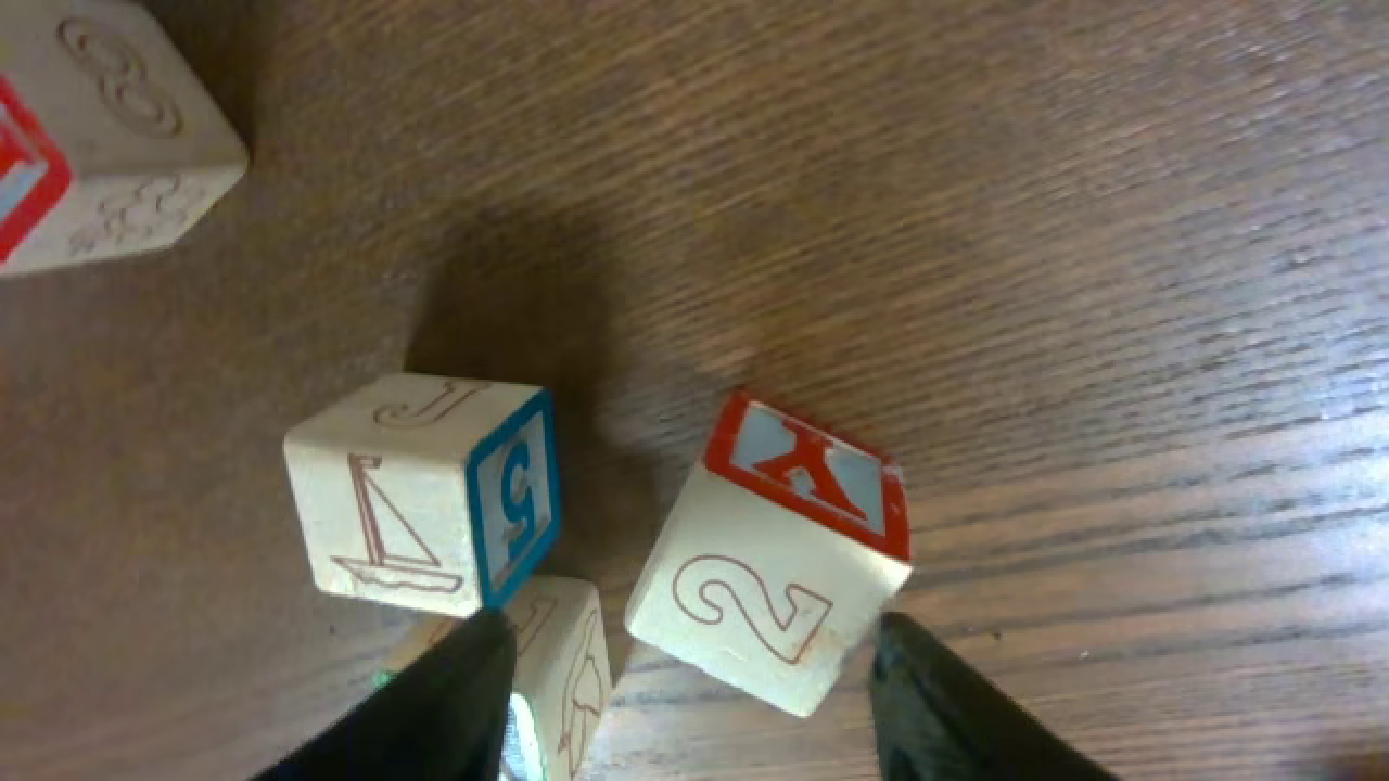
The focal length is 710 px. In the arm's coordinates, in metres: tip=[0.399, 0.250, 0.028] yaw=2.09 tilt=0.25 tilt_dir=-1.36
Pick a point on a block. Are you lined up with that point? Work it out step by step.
Block: pixel (778, 565)
Going straight down, the gripper lands at: (693, 630)
Gap right in the image ≈ 0.011 m
Gap up in the image ≈ 0.012 m
Image right, in the arm's axes = (cos(yaw), sin(yaw)) = (cos(2.09), sin(2.09)) = (-0.496, 0.868)
Image up, in the arm's axes = (-sin(yaw), cos(yaw)) = (-0.868, -0.496)
Move = gap right * image right + gap up * image up = 0.011 * (-0.496, 0.868) + 0.012 * (-0.868, -0.496) = (-0.016, 0.004) m
New position = tip + move = (0.399, 0.250) + (-0.016, 0.004) = (0.383, 0.254) m
Length of the move = sqrt((-0.016)^2 + 0.004^2) = 0.016 m
Lined up (within 0.02 m)? 0.016 < 0.02, so yes
